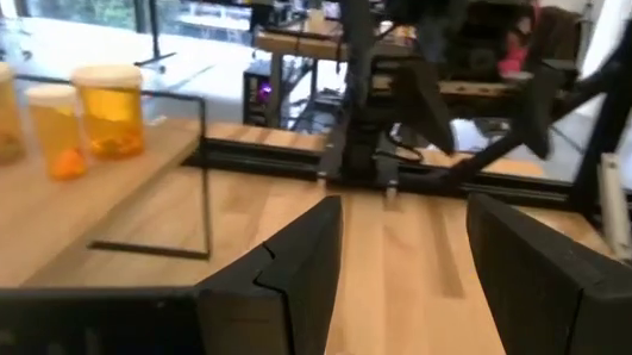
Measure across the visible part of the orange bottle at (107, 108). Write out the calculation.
Physical size ~ 7.1 cm
Edges: (105, 63), (110, 158)
Apparent size = sqrt((110 - 105)**2 + (158 - 63)**2) = 95 px
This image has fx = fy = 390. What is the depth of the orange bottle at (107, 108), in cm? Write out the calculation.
Distance = focal length * physical size / apparent size = 390 * 7.1 / 95 = 29.1 cm
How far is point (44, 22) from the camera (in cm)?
397.7
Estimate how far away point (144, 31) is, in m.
3.939
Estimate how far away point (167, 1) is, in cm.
374.0
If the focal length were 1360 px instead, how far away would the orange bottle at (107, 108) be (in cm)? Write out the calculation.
Distance = focal length * physical size / apparent size = 1360 * 7.1 / 95 = 101.6 cm
